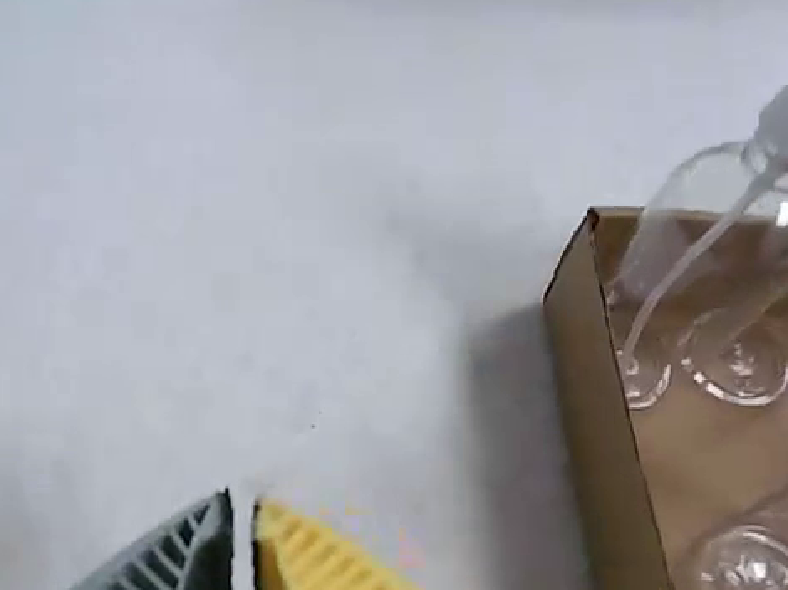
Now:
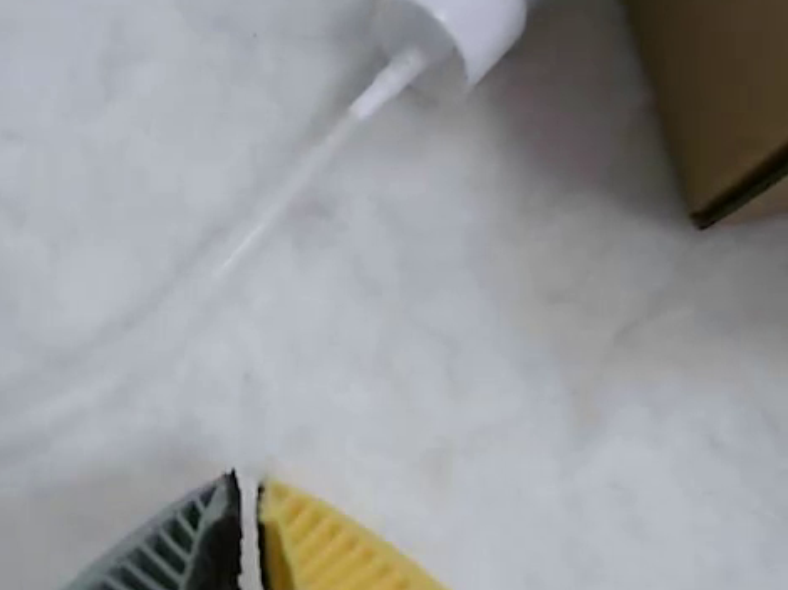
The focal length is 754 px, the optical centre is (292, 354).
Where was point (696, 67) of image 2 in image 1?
out of view
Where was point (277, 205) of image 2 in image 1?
out of view
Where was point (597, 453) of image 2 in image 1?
out of view
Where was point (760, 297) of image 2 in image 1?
out of view
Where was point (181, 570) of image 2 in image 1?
on the gripper
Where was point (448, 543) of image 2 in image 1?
out of view
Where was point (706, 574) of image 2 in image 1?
out of view
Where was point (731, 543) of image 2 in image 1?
out of view
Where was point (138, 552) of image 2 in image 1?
on the gripper
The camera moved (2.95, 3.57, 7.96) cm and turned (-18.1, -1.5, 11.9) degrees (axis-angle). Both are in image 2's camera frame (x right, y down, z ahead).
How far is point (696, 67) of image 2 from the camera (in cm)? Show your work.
In image 1: out of view, so can't triangulate
Estimated depth: about 13.6 cm
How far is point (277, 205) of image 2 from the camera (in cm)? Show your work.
In image 1: out of view, so can't triangulate
Estimated depth: about 15.8 cm
